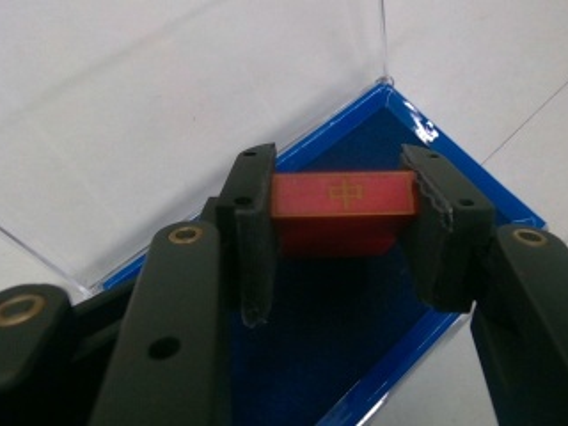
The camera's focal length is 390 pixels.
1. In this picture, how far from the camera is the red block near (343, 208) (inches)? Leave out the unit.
3.7
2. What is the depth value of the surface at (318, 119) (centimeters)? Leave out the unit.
16.8
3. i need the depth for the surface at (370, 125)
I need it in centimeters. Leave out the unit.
14.8
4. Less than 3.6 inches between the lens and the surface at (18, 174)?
No.
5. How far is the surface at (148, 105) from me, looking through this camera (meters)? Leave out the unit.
0.171
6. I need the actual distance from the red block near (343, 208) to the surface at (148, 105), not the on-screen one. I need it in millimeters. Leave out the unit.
116
